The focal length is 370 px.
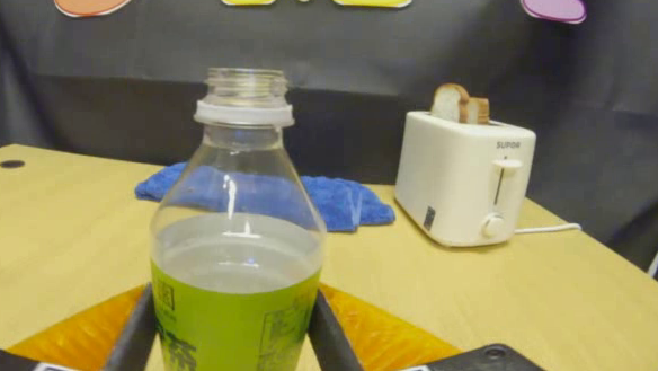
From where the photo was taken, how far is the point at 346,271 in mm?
373

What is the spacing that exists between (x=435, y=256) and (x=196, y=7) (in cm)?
62.9

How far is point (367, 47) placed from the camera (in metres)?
0.576

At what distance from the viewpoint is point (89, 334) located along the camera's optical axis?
0.290 ft

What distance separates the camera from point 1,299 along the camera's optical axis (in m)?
0.193

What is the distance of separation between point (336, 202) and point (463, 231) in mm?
190

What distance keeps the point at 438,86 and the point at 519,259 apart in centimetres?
34.7

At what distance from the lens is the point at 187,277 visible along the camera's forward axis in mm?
101

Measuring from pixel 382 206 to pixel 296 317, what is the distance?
0.429m

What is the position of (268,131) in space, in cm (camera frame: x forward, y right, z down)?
(11.3, -1.9, -2.0)

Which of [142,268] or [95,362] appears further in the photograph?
[142,268]

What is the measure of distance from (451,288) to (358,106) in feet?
1.259

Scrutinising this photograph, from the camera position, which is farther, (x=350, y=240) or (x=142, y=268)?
(x=350, y=240)

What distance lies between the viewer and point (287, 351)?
124mm

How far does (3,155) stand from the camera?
57.0 centimetres

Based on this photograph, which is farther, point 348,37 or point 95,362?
point 348,37

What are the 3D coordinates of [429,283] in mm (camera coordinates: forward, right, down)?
(354, 108, 116)

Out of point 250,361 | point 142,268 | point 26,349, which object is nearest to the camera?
point 26,349

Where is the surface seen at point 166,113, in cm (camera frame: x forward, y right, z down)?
(63.1, -31.2, -15.5)

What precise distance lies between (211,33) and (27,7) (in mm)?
557

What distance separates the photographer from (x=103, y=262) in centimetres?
29.7

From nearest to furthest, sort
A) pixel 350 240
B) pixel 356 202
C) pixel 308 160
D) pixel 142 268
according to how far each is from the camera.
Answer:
pixel 142 268 → pixel 350 240 → pixel 356 202 → pixel 308 160

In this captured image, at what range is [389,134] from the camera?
0.625 meters
